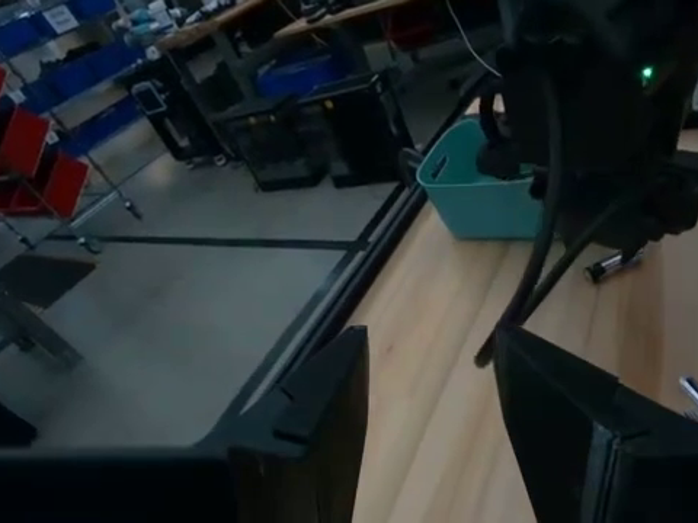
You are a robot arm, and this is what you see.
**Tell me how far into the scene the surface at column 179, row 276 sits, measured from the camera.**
2.64 meters

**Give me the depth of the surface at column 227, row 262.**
2.55 meters

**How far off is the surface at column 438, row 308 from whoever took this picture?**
0.43 meters

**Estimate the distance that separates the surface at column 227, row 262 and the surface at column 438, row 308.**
2.24 meters

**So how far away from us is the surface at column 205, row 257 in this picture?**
2.69 meters

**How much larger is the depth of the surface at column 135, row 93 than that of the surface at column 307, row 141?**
0.96 meters

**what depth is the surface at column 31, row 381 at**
2.40 meters

